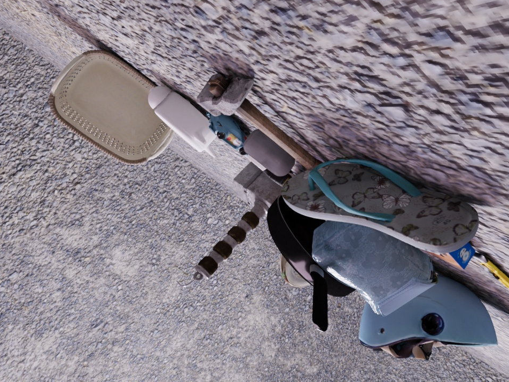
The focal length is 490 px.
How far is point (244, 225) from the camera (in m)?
1.011
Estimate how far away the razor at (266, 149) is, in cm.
85.8
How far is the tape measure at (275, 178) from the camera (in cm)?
100.8
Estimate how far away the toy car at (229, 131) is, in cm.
86.7
